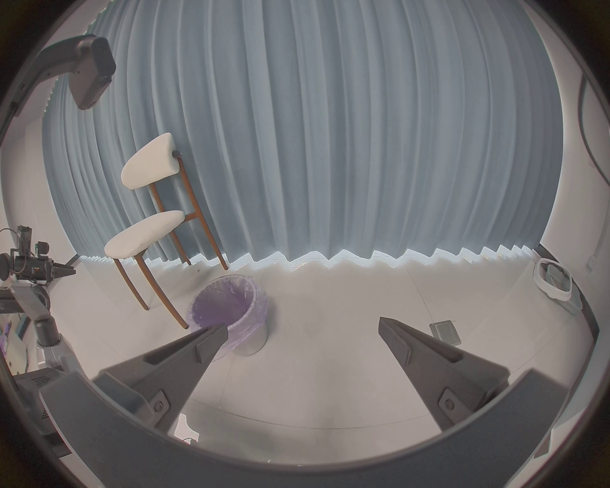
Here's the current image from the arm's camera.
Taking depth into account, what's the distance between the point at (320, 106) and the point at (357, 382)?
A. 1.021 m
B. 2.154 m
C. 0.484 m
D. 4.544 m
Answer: A.
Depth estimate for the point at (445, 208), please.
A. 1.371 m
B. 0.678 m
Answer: B.
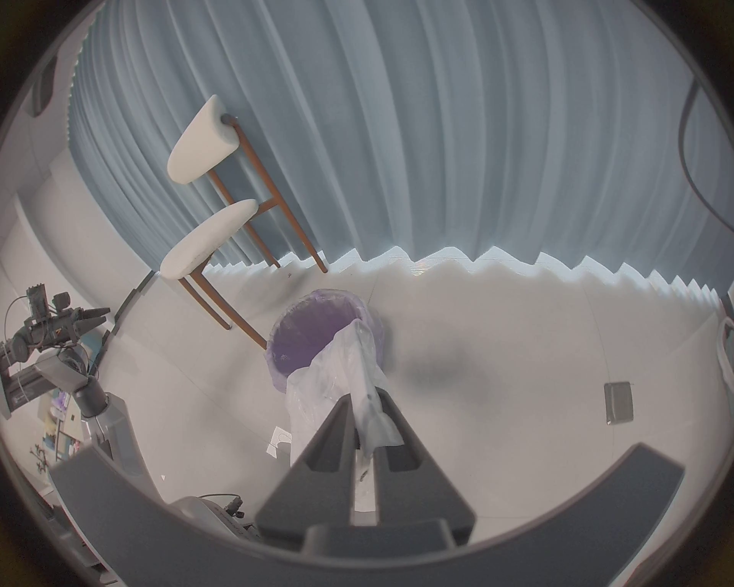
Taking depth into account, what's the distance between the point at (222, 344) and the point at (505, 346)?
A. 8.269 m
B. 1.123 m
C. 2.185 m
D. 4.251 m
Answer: B.
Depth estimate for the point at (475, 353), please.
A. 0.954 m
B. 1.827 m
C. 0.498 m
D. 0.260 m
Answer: C.
